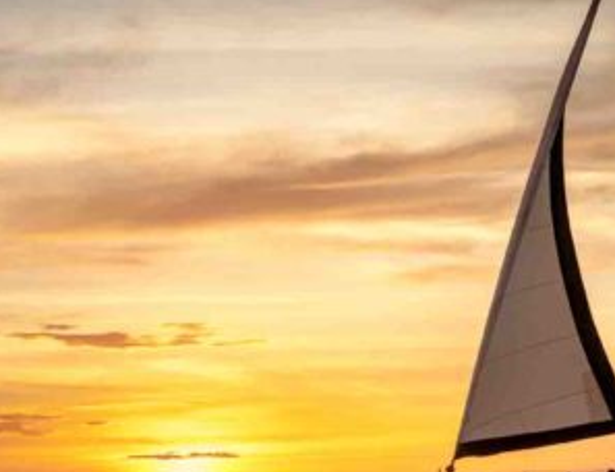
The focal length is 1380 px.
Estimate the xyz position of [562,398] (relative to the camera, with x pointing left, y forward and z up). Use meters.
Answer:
(-7.38, 39.50, -4.70)

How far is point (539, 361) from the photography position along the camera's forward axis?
39.4 m

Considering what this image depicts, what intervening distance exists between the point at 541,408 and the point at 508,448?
1.49 metres

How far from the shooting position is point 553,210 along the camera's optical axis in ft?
133

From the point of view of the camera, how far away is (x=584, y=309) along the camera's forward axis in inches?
1578

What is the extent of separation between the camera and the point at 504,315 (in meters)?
39.5

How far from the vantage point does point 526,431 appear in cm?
3938

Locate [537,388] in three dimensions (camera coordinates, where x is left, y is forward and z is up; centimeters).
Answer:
(-662, 3932, -438)

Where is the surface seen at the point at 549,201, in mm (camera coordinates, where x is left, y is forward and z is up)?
(-7129, 40464, 1004)

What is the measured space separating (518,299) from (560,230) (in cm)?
251

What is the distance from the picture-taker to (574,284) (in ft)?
132

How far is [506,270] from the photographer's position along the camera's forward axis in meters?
39.8

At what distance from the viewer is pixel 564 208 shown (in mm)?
40657

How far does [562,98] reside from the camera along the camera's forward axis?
4096 cm
